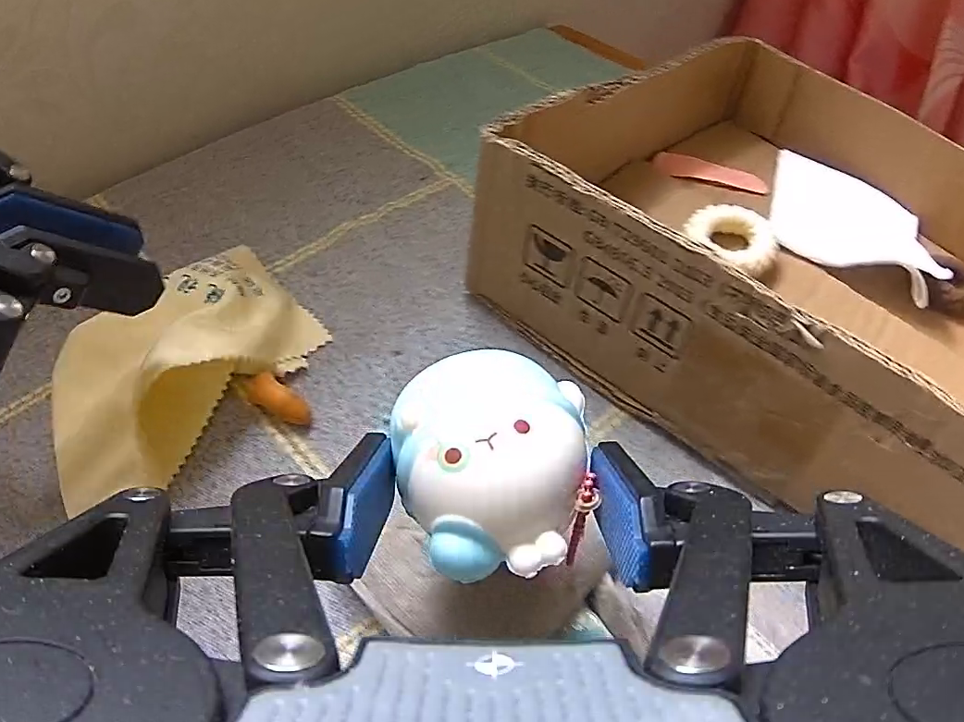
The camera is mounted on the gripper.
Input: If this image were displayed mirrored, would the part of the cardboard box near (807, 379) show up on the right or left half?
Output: left
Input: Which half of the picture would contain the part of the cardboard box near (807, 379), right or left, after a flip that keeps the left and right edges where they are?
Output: right
